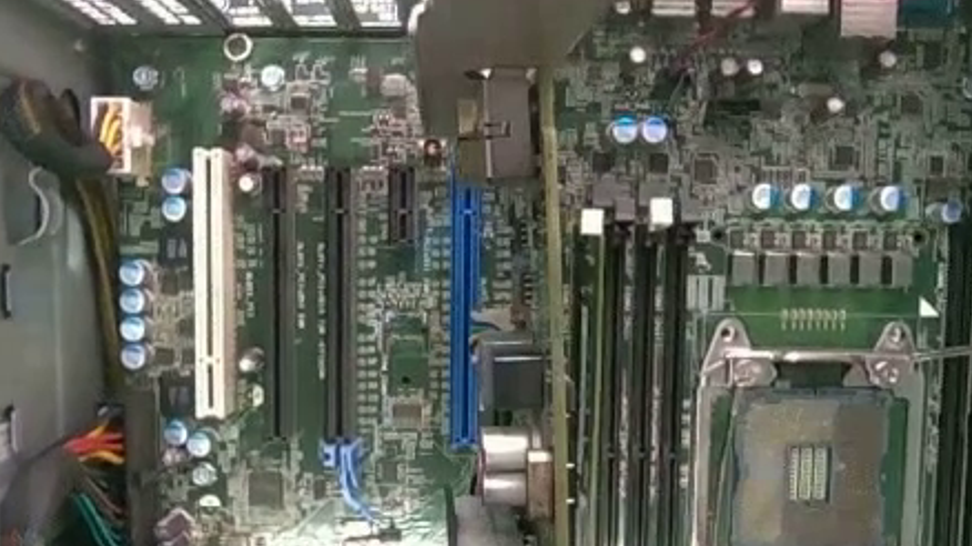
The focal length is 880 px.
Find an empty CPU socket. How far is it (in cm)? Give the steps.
Position in the image: (806, 476)
Edges: (695, 468), (914, 477)
Apparent size = √((914 - 695)² + (477 - 468)²) = 219 px
True size ≈ 7.4 cm
Depth = focal length · true size / apparent size = 880 · 7.4 / 219 = 29.7 cm
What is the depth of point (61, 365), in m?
0.265
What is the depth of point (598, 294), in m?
0.270
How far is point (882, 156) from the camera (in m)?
0.285
